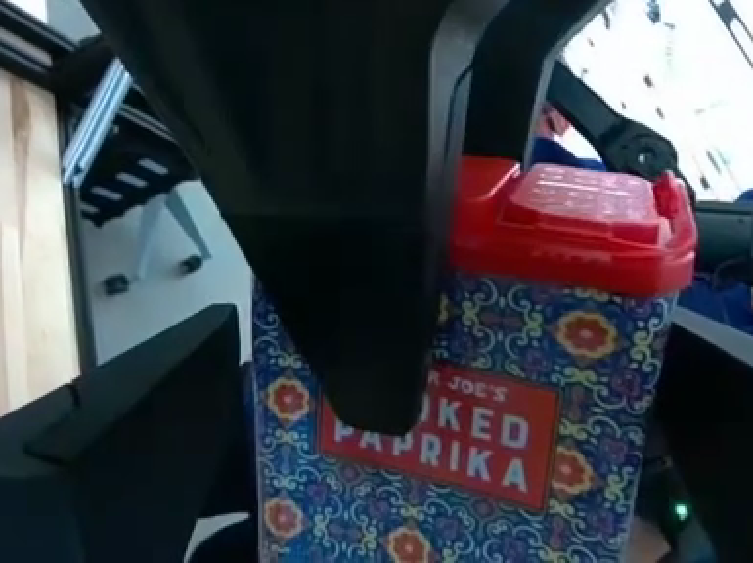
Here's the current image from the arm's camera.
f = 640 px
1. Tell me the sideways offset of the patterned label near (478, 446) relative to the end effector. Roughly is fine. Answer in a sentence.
The sideways correction needed to align the end effector with the patterned label near (478, 446) is 4 mm to the right.
